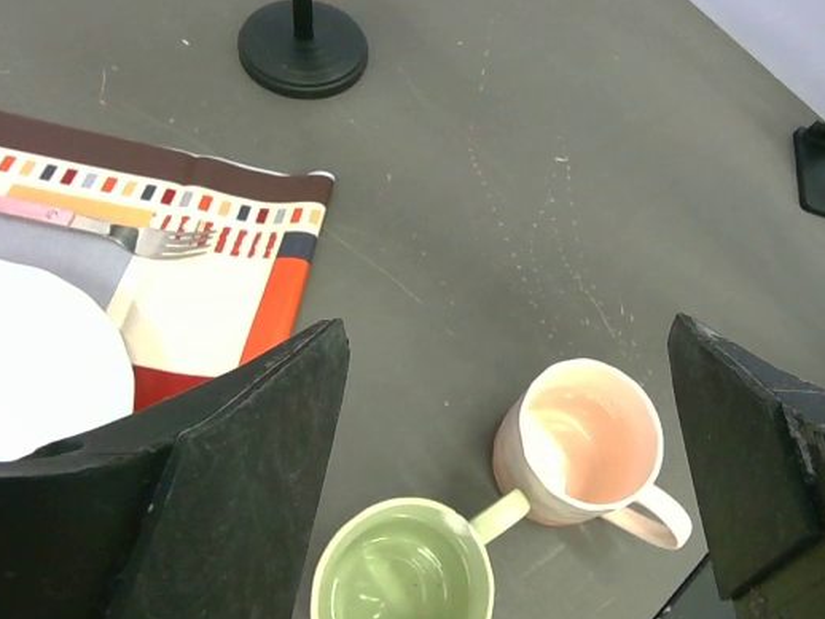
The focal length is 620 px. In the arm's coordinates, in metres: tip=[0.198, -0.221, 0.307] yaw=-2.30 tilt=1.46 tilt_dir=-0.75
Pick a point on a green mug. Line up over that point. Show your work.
Green mug: at (406, 570)
Where the gripper would land: (412, 508)
Error right in the picture ≈ 0.006 m
Error up in the picture ≈ -0.020 m
Picture right, in the arm's axes = (cos(yaw), sin(yaw)) = (cos(-2.30), sin(-2.30)) = (-0.666, -0.746)
Picture up, in the arm's axes = (-sin(yaw), cos(yaw)) = (0.746, -0.666)
Move = error right × picture right + error up × picture up = 0.006 × (-0.666, -0.746) + (-0.020) × (0.746, -0.666) = (-0.019, 0.009) m
Target = tip + move = (0.198, -0.221) + (-0.019, 0.009) = (0.179, -0.212) m
Length of the move = √((-0.019)² + 0.009²) = 0.021 m
Lined up already (within 0.02 m)? 0.021 ≥ 0.02, so no
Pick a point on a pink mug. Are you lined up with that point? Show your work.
Pink mug: at (580, 443)
Where the gripper would land: (412, 508)
Error right in the picture ≈ 0.121 m
Error up in the picture ≈ 0.066 m
Picture right, in the arm's axes = (cos(yaw), sin(yaw)) = (cos(-2.30), sin(-2.30)) = (-0.666, -0.746)
Picture up, in the arm's axes = (-sin(yaw), cos(yaw)) = (0.746, -0.666)
Move = error right × picture right + error up × picture up = 0.121 × (-0.666, -0.746) + 0.066 × (0.746, -0.666) = (-0.031, -0.134) m
Target = tip + move = (0.198, -0.221) + (-0.031, -0.134) = (0.167, -0.355) m
Length of the move = √((-0.031)² + (-0.134)²) = 0.138 m
Lined up (within 0.02 m)? 0.138 ≥ 0.02, so no
